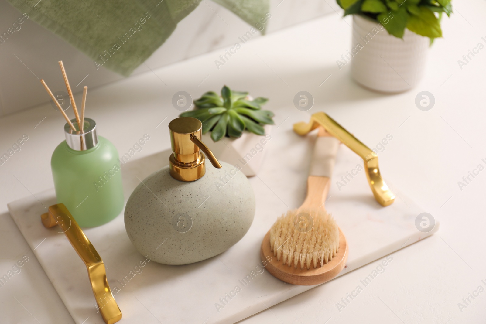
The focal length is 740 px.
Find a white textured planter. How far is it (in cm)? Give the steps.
Location: (386, 57)
Edge pixels: (353, 39), (422, 75)
Size in pixels = √((422 − 353)² + (75 − 39)²) = 78 px
True size ≈ 10.0 cm
Distance from the camera = focal length × true size / size in pixels = 740 × 10.0 / 78 = 94.9 cm
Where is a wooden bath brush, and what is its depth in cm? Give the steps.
Location: (308, 229)
Edge pixels: (296, 284), (328, 134)
Size in pixels = √((328 − 296)² + (284 − 134)²) = 153 px
True size ≈ 14.3 cm
Distance from the camera = focal length × true size / size in pixels = 740 × 14.3 / 153 = 69.2 cm
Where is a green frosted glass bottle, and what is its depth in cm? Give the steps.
Location: (87, 175)
Edge pixels: (74, 119), (99, 225)
Size in pixels = √((99 − 74)² + (225 − 119)²) = 109 px
True size ≈ 10.6 cm
Distance from the camera = focal length × true size / size in pixels = 740 × 10.6 / 109 = 72.0 cm
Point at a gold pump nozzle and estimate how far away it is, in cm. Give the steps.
Location: (188, 150)
Edge pixels: (183, 117), (192, 180)
Size in pixels = √((192 − 183)² + (180 − 117)²) = 64 px
True size ≈ 5.7 cm
Distance from the camera = focal length × true size / size in pixels = 740 × 5.7 / 64 = 65.9 cm
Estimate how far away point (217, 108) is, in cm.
81.9
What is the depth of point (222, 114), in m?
0.823
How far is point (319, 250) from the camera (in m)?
0.672
